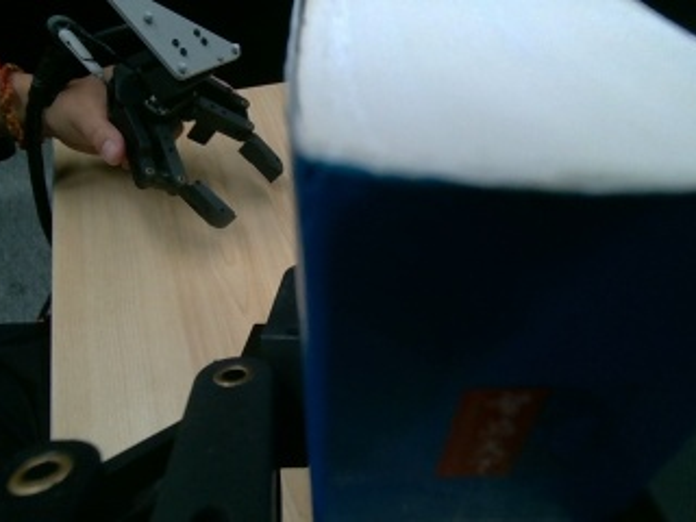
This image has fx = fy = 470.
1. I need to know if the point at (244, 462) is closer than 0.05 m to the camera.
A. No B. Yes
A. No
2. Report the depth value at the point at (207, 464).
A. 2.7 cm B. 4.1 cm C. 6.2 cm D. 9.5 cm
C. 6.2 cm
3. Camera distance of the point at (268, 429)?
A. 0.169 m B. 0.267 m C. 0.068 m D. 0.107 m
C. 0.068 m
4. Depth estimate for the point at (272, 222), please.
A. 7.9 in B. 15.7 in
B. 15.7 in
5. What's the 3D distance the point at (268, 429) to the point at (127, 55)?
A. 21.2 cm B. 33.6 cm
B. 33.6 cm
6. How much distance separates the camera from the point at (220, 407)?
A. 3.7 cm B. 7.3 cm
B. 7.3 cm
